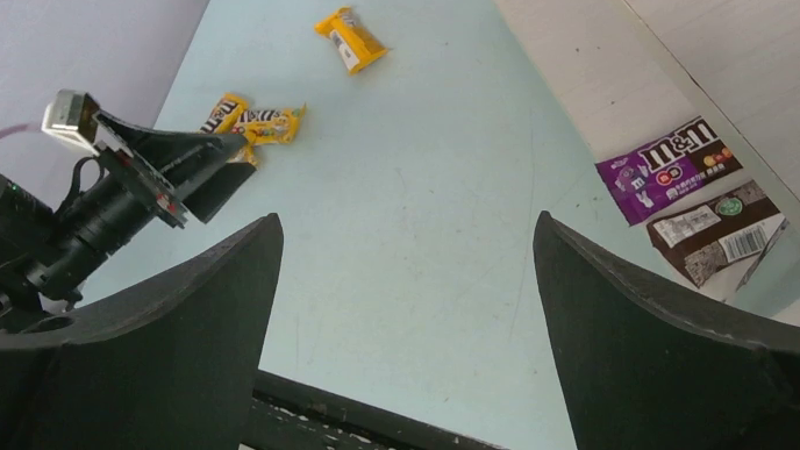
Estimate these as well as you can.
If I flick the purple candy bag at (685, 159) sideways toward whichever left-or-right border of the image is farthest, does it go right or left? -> left
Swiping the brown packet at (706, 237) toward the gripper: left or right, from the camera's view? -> left
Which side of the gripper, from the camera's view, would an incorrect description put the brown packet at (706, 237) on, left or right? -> left
